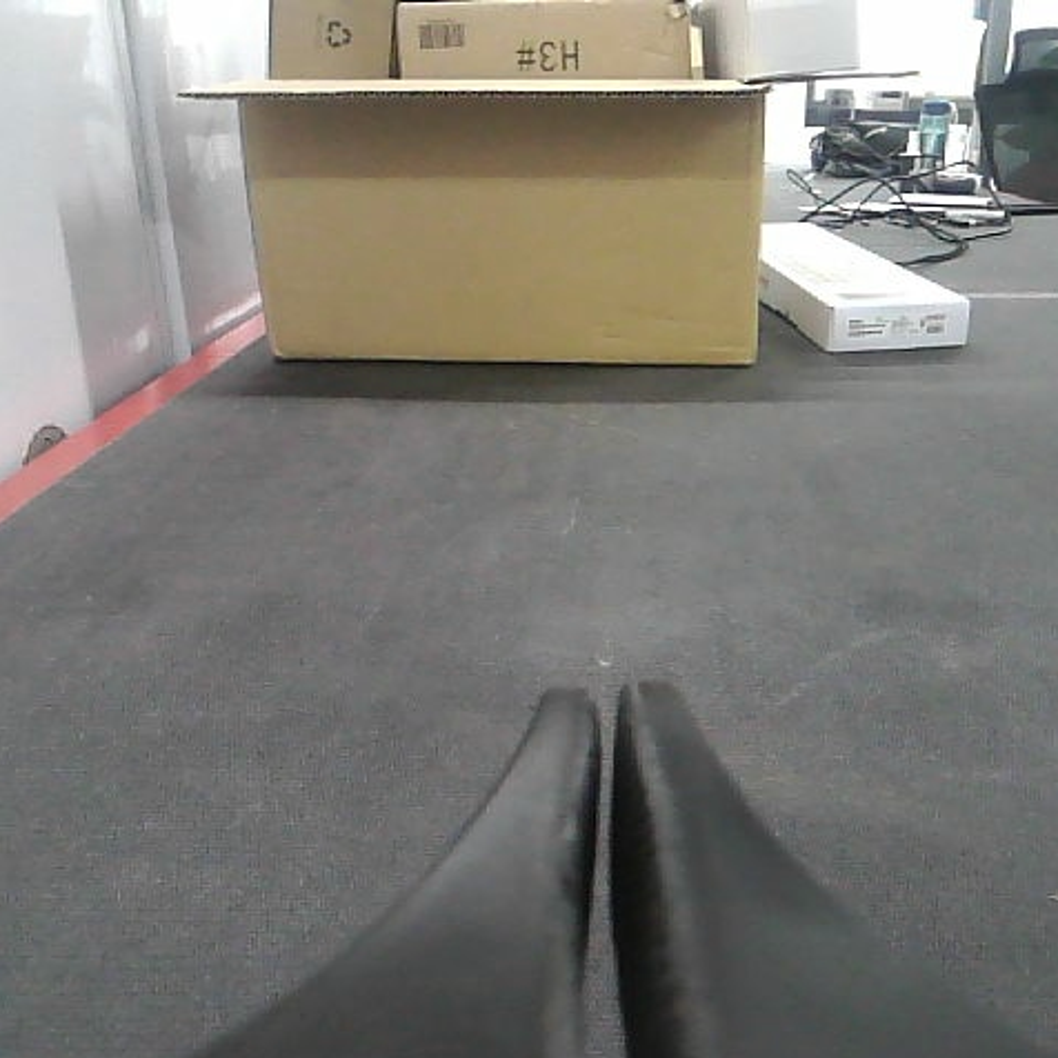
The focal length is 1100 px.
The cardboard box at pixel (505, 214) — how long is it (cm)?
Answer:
41.7 cm.
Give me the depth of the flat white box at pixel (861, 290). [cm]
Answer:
110.5 cm.
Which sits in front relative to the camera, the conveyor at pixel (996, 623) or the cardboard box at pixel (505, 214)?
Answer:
The conveyor.
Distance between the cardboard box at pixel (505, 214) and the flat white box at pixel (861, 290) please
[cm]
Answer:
37.1 cm.
